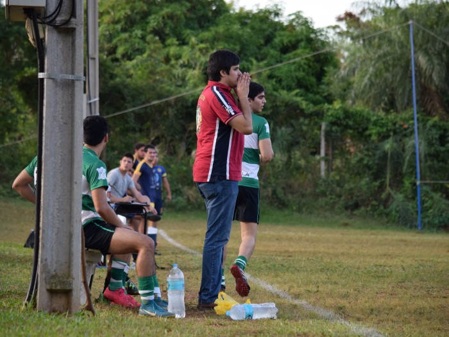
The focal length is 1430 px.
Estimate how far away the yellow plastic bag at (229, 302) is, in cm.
1179.7
